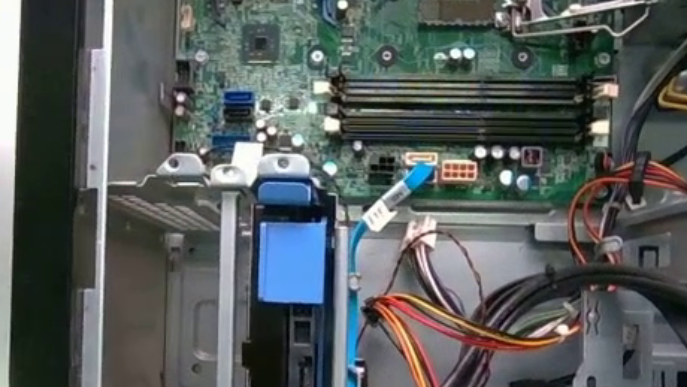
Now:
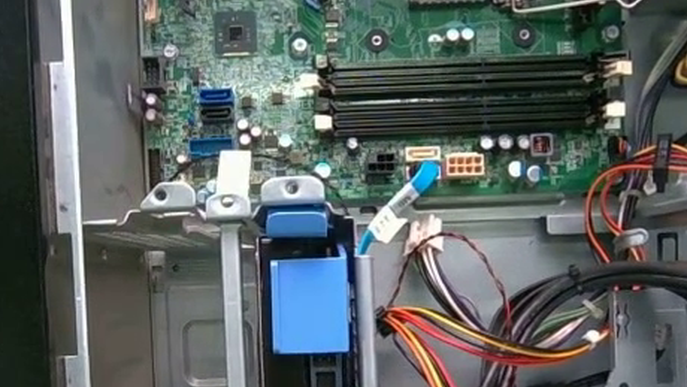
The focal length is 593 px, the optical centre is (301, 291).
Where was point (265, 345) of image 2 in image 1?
[252, 295]
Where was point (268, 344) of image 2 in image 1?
[254, 293]
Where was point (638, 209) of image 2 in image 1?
[618, 220]
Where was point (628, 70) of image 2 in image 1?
[614, 93]
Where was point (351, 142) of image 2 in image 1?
[357, 145]
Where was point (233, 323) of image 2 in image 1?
[227, 278]
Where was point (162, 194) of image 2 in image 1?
[174, 163]
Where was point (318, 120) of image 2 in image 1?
[328, 122]
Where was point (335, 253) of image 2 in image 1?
[317, 220]
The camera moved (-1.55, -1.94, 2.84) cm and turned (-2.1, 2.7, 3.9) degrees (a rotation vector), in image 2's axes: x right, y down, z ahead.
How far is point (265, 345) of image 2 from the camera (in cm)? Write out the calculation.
Match in image 1: (252, 295)
Lens distortion: small
With the camera's turn undone = (252, 295) rotated by (2.1, -2.7, -3.9) degrees = (223, 278)
Disparity in y = 278 − 345 = -67 px
Pixels from centre = 278 − 291 = -13 px
Depth = (focal length × move down − pixels from centre × move ahead) / disparity = (593 × (-1.94) − (-13) × 2.84) / (-67) = (-1150.42 − (-36.92)) / (-67) = -1113.5 / (-67) = 16.6 cm
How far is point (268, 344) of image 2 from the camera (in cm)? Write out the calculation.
Match in image 1: (254, 293)
Lens distortion: small
With the camera's turn undone = (254, 293) rotated by (2.1, -2.7, -3.9) degrees = (225, 275)
Disparity in y = 275 − 344 = -69 px
Pixels from centre = 275 − 291 = -16 px
Depth = (focal length × move down − pixels from centre × move ahead) / disparity = (593 × (-1.94) − (-16) × 2.84) / (-69) = (-1150.42 − (-45.44)) / (-69) = -1104.98 / (-69) = 16.0 cm
